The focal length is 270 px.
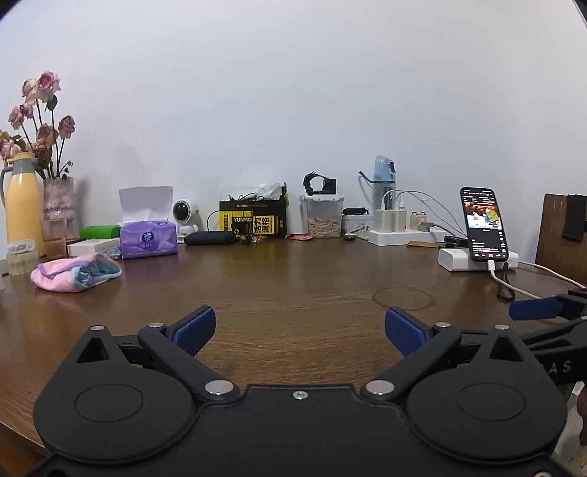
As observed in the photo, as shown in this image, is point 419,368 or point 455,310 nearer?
point 419,368

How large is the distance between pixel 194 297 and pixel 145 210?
36.7 centimetres

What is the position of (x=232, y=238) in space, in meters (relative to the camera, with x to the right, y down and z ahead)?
(-0.182, -0.007, 0.726)

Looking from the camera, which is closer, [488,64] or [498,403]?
[498,403]

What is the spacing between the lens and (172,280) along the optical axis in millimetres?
395

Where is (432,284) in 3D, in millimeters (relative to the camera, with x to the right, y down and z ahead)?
(188, 62, 353)

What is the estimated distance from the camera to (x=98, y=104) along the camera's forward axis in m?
0.71

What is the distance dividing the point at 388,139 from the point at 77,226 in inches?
44.82

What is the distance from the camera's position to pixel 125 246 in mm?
518

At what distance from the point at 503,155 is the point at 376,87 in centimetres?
64.3

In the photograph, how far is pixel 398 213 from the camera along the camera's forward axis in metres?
0.67

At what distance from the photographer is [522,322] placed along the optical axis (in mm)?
210

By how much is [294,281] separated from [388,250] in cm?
30.3

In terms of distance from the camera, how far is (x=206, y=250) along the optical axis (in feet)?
2.05

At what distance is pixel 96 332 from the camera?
7.7cm

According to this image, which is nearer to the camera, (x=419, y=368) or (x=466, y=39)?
(x=419, y=368)

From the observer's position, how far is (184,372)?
0.206ft

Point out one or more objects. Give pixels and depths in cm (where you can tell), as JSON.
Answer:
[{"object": "power strip", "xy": [400, 235], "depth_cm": 66.1}, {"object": "yellow flask", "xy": [20, 209]}, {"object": "brown wooden table", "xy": [294, 286], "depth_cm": 37.1}, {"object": "jar", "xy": [323, 217], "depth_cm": 79.2}, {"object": "purple tissue pack", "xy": [147, 239], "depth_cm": 54.4}, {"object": "black-yellow box", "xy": [253, 220], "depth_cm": 78.1}]
